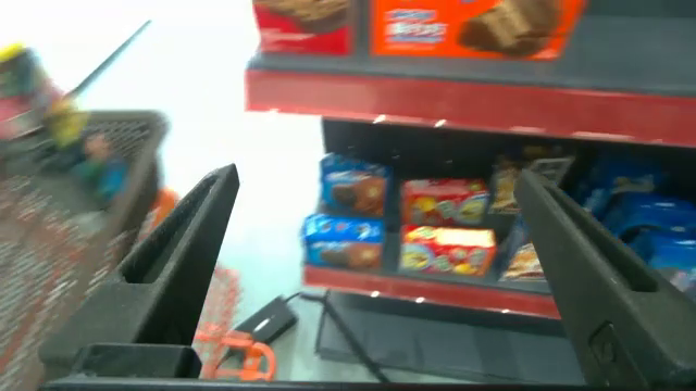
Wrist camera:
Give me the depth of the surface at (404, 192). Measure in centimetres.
65.2

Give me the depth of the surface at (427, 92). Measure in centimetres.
32.0

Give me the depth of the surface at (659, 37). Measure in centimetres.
36.4

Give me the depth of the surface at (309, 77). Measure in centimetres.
33.5

